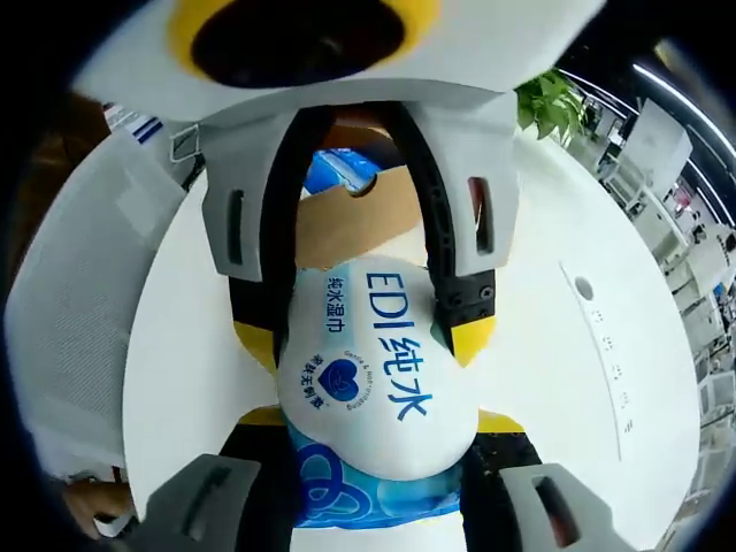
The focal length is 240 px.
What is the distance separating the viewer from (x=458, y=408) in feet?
0.26

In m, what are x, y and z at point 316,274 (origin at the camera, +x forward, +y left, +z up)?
(0.114, 0.031, 0.011)

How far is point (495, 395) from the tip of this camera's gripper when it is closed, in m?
0.11

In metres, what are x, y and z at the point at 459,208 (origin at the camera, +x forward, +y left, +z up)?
(0.065, -0.023, 0.026)

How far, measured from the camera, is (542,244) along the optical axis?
0.951 feet

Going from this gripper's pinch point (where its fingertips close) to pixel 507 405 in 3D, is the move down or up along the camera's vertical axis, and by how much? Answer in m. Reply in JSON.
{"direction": "down", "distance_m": 0.039}

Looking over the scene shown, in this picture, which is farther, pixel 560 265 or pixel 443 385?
pixel 560 265

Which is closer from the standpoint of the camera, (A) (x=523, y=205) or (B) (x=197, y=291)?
(B) (x=197, y=291)

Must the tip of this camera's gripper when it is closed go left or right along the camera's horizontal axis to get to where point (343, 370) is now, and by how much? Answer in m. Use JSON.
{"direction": "left", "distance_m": 0.024}

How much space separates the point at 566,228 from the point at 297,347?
45.5cm

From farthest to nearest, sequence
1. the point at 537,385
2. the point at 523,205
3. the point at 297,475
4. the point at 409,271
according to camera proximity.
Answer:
the point at 523,205 → the point at 537,385 → the point at 409,271 → the point at 297,475

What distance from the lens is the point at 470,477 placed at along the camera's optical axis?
0.202 ft

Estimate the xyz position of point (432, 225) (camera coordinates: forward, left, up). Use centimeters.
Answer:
(7.3, -1.6, 2.2)

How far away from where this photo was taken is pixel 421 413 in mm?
75

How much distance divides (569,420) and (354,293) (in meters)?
0.24

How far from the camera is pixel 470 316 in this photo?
0.296ft

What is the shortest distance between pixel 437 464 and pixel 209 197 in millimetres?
117

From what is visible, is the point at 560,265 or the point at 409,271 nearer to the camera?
the point at 409,271

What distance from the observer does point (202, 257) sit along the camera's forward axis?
0.751 feet

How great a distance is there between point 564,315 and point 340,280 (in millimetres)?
266

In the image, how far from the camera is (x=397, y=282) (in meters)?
0.11

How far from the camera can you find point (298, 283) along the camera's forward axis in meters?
0.11

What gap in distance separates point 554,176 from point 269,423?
715 millimetres

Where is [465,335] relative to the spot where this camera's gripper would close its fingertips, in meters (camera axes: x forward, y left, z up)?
(-0.032, -0.024, 0.039)

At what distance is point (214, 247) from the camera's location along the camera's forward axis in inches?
2.94

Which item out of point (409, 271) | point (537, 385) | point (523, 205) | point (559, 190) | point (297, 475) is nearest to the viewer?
point (297, 475)

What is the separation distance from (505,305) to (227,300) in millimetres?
280
